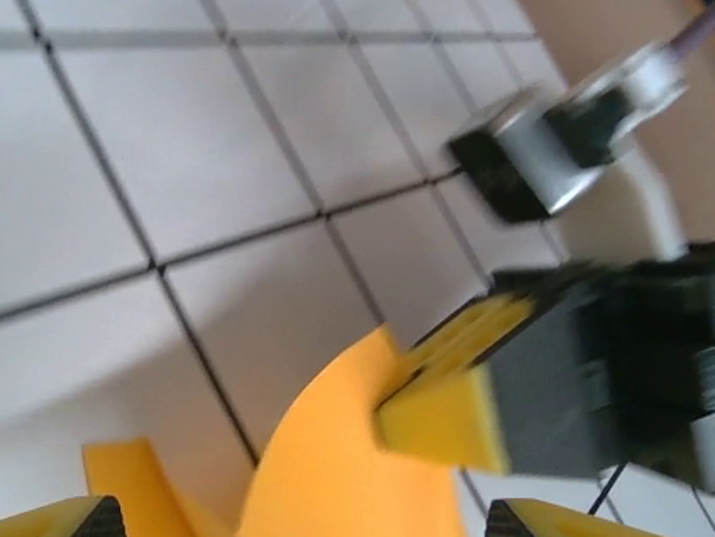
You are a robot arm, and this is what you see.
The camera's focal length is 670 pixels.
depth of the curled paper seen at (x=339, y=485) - 20 centimetres
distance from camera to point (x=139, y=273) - 24 centimetres
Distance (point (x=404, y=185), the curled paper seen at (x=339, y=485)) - 21 centimetres
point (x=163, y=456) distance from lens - 21 centimetres
